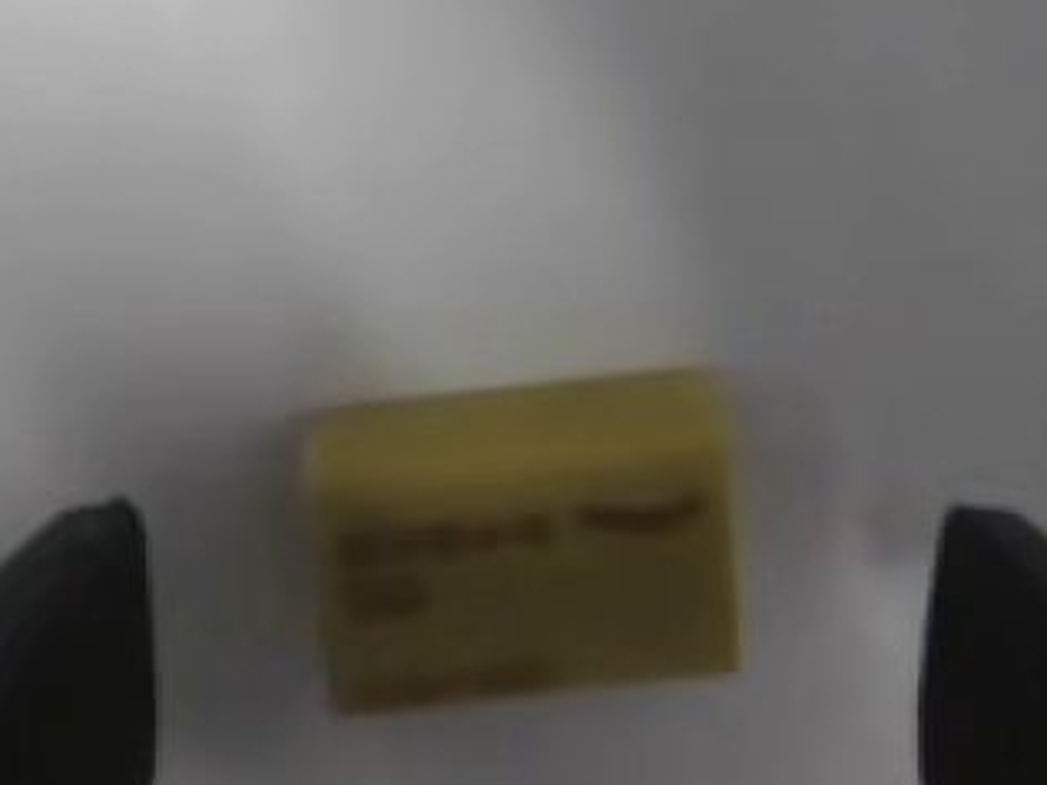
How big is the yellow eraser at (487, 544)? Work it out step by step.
Physical size ≈ 3.1 cm
Endpoints: (320, 563), (732, 518)
Size in pixels = √((732 − 320)² + (563 − 518)²) = 414 px
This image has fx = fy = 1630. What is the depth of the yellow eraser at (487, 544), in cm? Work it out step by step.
Distance = focal length × physical size ÷ size in pixels = 1630 × 3.1 ÷ 414 = 12.2 cm
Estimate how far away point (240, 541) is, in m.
0.130
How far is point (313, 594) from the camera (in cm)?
13.2
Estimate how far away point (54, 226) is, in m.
0.121
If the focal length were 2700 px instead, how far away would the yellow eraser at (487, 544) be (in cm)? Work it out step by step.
Distance = focal length × physical size ÷ size in pixels = 2700 × 3.1 ÷ 414 = 20.2 cm
